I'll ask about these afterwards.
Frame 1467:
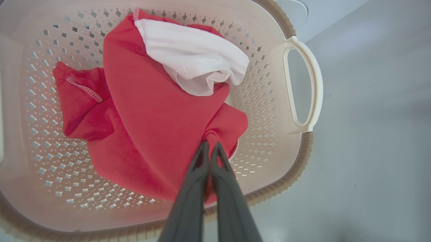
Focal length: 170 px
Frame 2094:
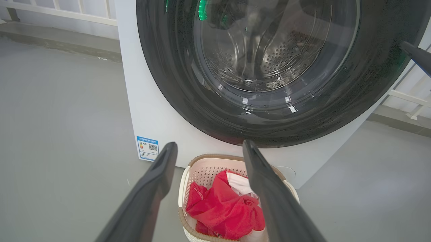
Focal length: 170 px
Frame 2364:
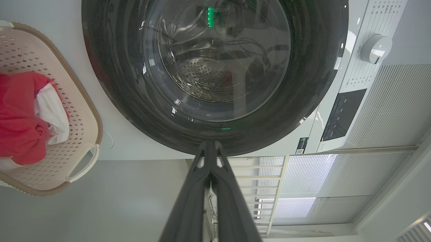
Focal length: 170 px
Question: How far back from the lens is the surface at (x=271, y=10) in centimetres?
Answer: 31.3 cm

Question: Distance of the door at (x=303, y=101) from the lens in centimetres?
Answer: 35.4 cm

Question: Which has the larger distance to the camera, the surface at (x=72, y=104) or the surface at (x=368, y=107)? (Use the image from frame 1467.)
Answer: the surface at (x=368, y=107)

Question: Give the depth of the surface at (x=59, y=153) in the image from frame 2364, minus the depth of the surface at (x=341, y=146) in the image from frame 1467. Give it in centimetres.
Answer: -6.4 cm

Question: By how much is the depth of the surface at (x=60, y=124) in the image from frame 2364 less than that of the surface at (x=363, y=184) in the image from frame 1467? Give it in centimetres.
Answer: 12.6 cm

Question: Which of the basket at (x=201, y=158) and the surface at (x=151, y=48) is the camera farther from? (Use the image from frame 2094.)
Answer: the basket at (x=201, y=158)

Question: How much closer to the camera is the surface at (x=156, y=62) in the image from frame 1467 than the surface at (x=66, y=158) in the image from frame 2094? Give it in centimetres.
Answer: 33.5 cm

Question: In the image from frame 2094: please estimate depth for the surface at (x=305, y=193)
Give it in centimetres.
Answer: 65.5 cm

